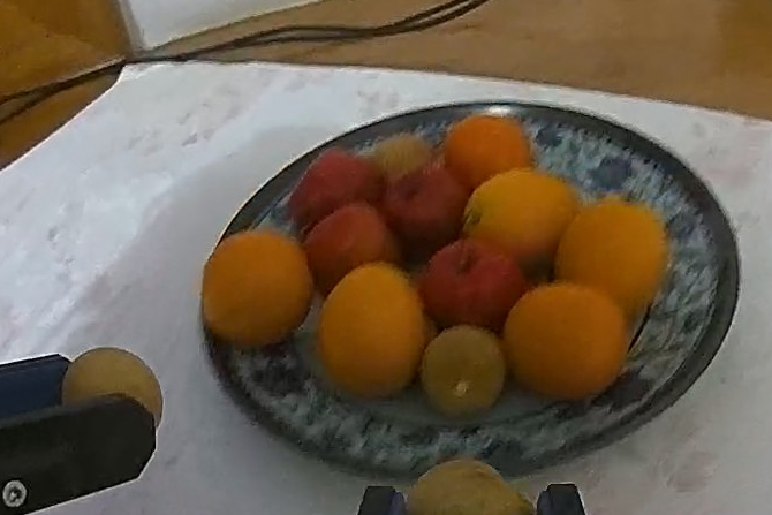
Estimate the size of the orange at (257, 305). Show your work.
Actual size ≈ 3.5 cm
Endpoints: (257, 231), (257, 347)
Apparent size = 347 − 231 = 116 px
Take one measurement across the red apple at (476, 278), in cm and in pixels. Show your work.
Actual size ≈ 2.7 cm
Endpoints: (445, 328), (496, 247)
Apparent size = √((496 − 445)² + (328 − 247)²) = 96 px
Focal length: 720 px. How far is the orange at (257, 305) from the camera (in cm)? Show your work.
Depth = focal length × actual size / apparent size = 720 × 3.5 / 116 = 21.7 cm
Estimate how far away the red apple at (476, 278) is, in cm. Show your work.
Depth = focal length × actual size / apparent size = 720 × 2.7 / 96 = 20.3 cm
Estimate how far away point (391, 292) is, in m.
0.195
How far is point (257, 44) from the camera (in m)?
0.414
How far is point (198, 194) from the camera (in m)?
0.298
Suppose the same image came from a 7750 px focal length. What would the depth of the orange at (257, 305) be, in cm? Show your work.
Depth = focal length × actual size / apparent size = 7750 × 3.5 / 116 = 233.8 cm
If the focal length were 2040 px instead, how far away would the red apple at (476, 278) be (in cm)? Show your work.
Depth = focal length × actual size / apparent size = 2040 × 2.7 / 96 = 57.4 cm
